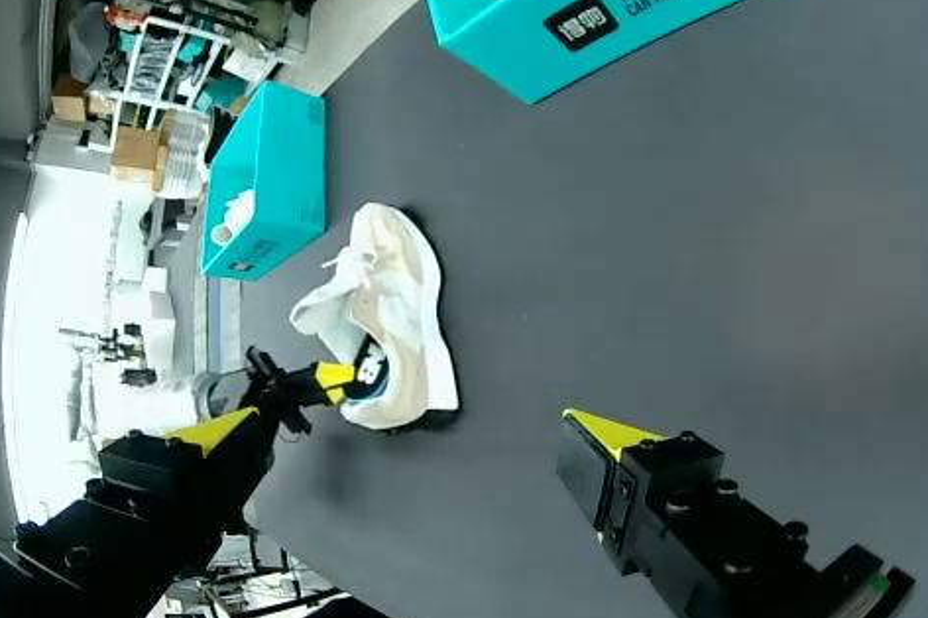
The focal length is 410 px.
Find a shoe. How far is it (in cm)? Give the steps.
Position in the image: (374, 313)
Edge pixels: (296, 327), (434, 308)
Span in pixels = sqrt((434 - 296)**2 + (327 - 308)**2) = 139 px
Actual span ~ 15.7 cm
Depth = focal length * actual span / span in pixels = 410 * 15.7 / 139 = 46.3 cm
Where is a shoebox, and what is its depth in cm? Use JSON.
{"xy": [270, 156], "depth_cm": 67.2}
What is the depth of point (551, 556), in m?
0.323
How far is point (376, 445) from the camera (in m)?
0.548
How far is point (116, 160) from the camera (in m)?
2.285
